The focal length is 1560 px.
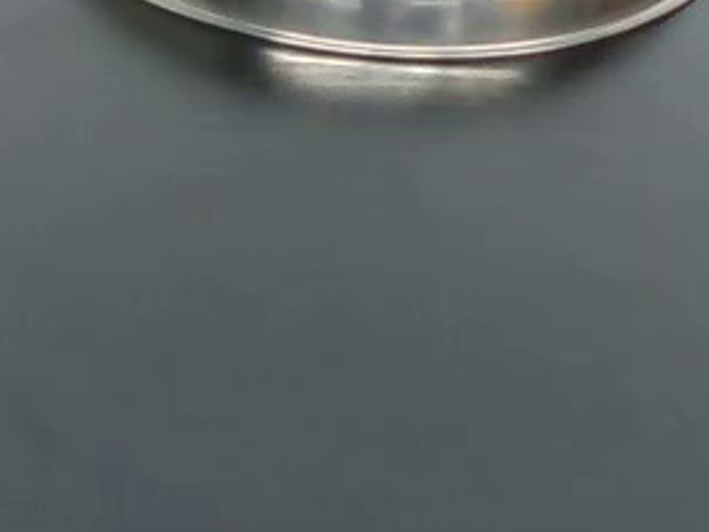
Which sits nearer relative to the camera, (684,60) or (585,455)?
(585,455)

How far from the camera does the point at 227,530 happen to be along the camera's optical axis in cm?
26.4

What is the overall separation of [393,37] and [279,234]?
8.7 centimetres

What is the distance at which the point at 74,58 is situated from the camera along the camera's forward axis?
382mm

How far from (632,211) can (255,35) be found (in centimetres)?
10.9

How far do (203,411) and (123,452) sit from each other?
1.8 centimetres

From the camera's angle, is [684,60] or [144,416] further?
[684,60]

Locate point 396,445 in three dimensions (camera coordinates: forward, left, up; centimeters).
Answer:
(28.4, -0.8, -3.3)

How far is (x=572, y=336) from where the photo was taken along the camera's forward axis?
315 millimetres

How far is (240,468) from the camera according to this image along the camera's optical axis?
0.905 ft

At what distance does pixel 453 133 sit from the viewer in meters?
0.372

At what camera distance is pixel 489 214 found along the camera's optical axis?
0.347m

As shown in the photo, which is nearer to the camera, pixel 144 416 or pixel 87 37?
pixel 144 416

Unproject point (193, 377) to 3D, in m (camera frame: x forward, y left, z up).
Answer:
(0.293, 0.030, -0.021)

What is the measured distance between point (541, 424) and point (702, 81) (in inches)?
5.56

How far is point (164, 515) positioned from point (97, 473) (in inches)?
0.60

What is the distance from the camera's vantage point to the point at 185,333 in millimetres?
303

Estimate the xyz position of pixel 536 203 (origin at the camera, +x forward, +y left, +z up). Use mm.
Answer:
(351, -40, 14)

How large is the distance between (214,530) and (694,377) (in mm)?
103

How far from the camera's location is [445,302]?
0.320 metres

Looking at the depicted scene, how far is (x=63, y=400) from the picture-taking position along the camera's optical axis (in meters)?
0.284
